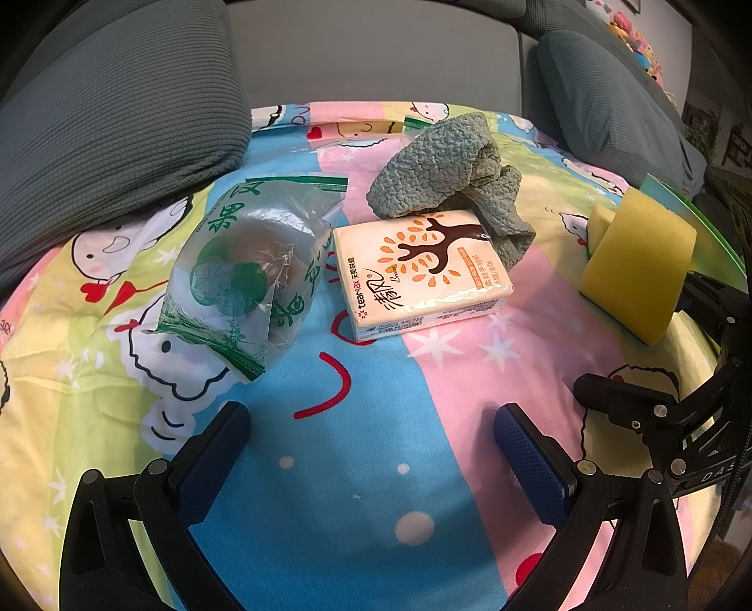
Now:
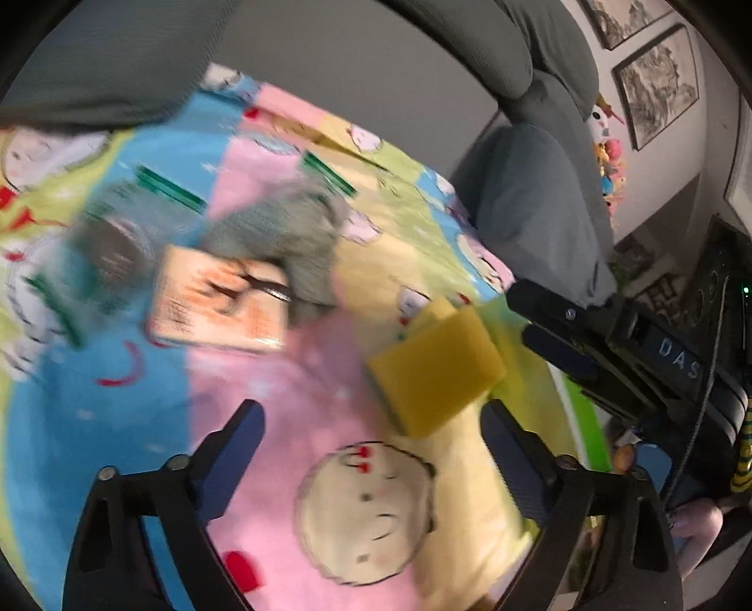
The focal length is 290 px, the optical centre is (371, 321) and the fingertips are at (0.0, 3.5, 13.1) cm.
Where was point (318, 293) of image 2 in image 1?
[517, 222]
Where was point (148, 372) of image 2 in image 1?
[365, 378]
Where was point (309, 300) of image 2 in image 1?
[511, 233]
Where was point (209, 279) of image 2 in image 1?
[398, 242]
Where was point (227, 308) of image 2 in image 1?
[435, 265]
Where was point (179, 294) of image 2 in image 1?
[369, 270]
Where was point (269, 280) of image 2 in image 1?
[461, 224]
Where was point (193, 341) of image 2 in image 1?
[409, 319]
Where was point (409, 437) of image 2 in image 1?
[648, 347]
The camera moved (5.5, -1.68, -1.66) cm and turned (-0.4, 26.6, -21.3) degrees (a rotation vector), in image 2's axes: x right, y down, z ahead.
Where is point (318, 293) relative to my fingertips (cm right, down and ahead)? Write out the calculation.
Same point in image 1: (517, 222)
Lens distortion: too large to triangulate
Depth by eye ≈ 18.2 cm
Right of the camera = (x - centre x) * depth / focal length = (318 - 371) * 18.2 / 290 = -3.3 cm
Down from the camera = (y - centre y) * depth / focal length = (293 - 321) * 18.2 / 290 = -1.8 cm
Offset = (right, down, depth) - fingertips = (-3.3, -1.8, 18.2) - (0.0, 3.5, 13.1) = (-3.3, -5.3, 5.1) cm
If I closed now, would that point be between the fingertips? no
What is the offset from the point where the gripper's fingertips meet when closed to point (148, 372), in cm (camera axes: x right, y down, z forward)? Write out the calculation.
Same point in image 1: (365, 378)
Lens distortion: too large to triangulate
Depth by eye ≈ 11.7 cm
Right of the camera ≈ -11.7 cm
Down from the camera ≈ 2.7 cm
Offset = (right, down, depth) - fingertips = (-11.7, 2.7, 11.7) - (0.0, 3.5, 13.1) = (-11.7, -0.8, -1.4) cm
If I closed now, would that point be between the fingertips? no
